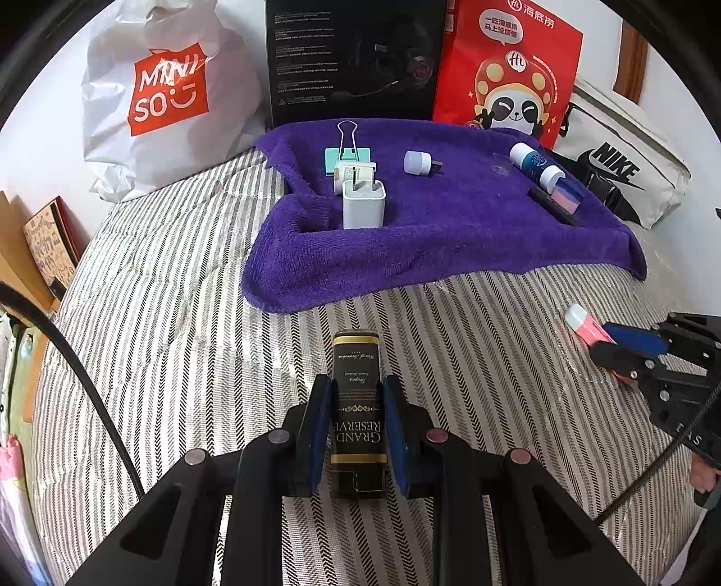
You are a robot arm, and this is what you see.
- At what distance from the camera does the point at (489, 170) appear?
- about 26.3 centimeters
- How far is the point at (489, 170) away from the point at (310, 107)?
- about 22.4 centimeters
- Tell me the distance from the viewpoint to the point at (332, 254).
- about 13.3 centimeters
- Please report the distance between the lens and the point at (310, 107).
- about 26.3 centimeters
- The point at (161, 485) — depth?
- about 5.1 centimeters
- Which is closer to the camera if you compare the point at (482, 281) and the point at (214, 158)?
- the point at (482, 281)
